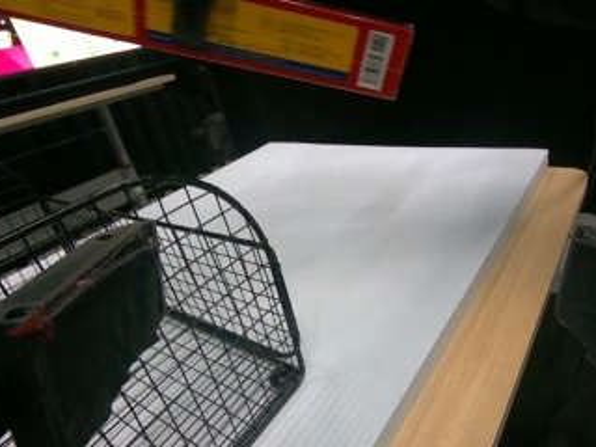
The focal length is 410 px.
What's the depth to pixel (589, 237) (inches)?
Looks like 3.0 inches.

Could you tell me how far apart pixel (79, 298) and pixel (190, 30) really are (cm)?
It comes to 28.7 centimetres.

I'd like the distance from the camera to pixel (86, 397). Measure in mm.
Looks like 67 millimetres.

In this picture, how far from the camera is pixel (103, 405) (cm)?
About 7.1 centimetres from the camera.

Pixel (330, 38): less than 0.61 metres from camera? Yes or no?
Yes.

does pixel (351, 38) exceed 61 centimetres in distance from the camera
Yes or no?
No.

